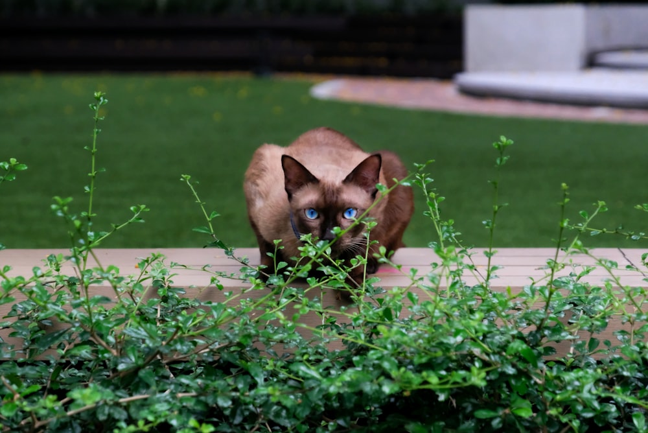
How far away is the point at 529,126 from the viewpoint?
10.1 meters

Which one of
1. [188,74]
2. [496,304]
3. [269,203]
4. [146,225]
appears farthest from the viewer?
[188,74]

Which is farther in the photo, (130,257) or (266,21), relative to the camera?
(266,21)

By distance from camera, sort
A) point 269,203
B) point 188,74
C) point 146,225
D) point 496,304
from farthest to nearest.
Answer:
point 188,74 → point 146,225 → point 269,203 → point 496,304

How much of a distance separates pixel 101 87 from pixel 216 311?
1233cm

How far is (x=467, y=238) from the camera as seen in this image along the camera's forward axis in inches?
213

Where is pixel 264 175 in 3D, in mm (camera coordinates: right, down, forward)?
(-249, -168, 3426)

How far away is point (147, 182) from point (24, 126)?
3.75 meters

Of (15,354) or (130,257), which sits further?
(130,257)

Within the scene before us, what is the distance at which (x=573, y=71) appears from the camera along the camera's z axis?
14953mm

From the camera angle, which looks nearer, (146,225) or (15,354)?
(15,354)

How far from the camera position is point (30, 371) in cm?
240

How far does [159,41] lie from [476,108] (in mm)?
8395

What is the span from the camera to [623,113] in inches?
444

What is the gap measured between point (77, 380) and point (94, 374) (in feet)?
0.46

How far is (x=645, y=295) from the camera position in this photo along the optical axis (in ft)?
8.45

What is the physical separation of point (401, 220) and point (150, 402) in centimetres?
155

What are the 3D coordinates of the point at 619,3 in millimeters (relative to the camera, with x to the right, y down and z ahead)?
(6321, -4559, 17672)

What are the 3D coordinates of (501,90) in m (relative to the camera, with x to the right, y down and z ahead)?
(2.74, -1.95, 12.75)

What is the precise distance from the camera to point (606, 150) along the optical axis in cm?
852

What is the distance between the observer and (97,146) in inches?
345

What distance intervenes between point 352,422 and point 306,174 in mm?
939

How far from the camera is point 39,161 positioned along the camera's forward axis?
8.04m
